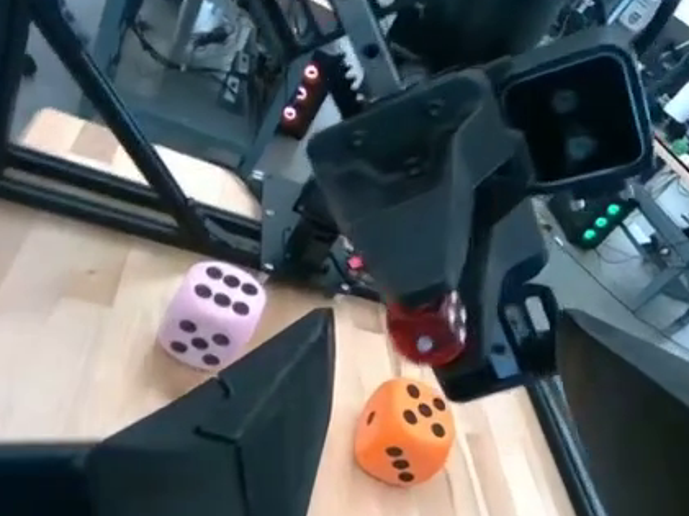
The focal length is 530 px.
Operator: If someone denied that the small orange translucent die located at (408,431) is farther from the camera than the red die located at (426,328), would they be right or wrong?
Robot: wrong
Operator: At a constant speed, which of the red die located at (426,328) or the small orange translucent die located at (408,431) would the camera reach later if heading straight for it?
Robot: the small orange translucent die
